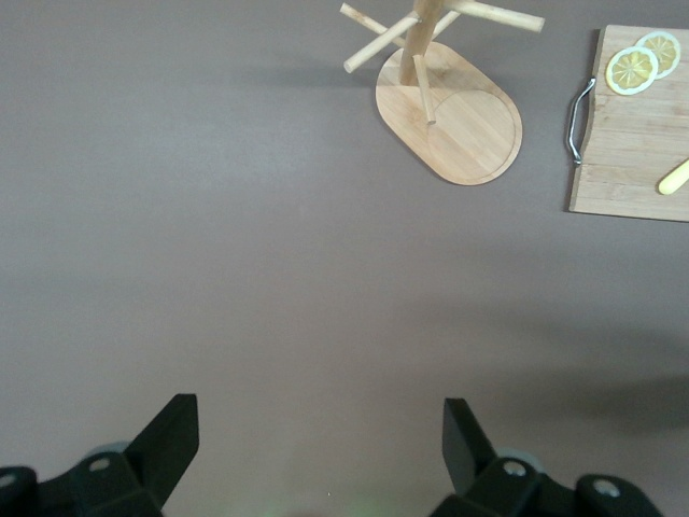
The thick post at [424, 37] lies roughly 367 millimetres from the fingertips.
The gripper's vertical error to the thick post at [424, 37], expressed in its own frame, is 255 millimetres up.
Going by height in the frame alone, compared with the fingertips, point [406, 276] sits higher.
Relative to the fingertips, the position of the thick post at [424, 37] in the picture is higher.
